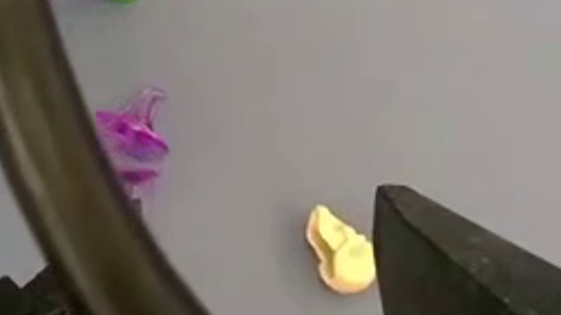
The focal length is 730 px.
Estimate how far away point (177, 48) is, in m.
0.227
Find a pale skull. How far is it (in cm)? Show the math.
Pixel: (338, 251)
Opposite edges: (336, 215), (346, 292)
Size in pixels = sqrt((346 - 336)^2 + (292 - 215)^2) = 78 px
Real size ≈ 2.1 cm
Depth = focal length * real size / size in pixels = 730 * 2.1 / 78 = 19.7 cm
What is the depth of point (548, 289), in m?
0.072
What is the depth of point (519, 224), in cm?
21.5
